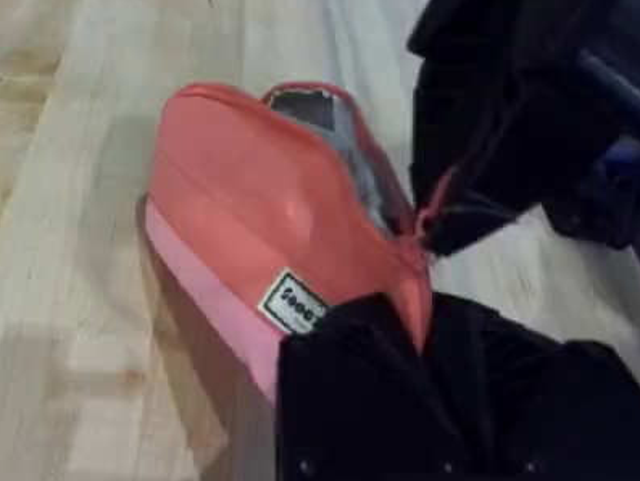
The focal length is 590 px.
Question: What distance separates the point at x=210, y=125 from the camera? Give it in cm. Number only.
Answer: 23.5

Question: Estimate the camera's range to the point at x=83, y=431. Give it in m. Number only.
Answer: 0.257

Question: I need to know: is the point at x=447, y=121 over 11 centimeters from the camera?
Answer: Yes.

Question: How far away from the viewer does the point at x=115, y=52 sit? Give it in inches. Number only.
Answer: 17.7

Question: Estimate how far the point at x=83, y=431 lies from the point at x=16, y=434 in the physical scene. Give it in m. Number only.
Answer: 0.028

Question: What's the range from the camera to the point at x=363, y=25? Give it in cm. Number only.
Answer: 59.7

